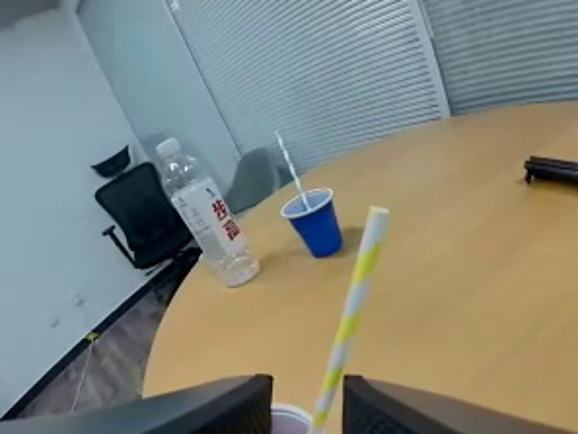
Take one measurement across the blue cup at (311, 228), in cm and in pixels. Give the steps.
Physical size ≈ 9.5 cm
Endpoints: (304, 192), (318, 257)
Size in pixels = sqrt((318 - 304)^2 + (257 - 192)^2) = 66 px
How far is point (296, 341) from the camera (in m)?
0.29
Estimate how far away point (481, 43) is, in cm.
71.4
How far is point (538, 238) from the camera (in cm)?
26.7
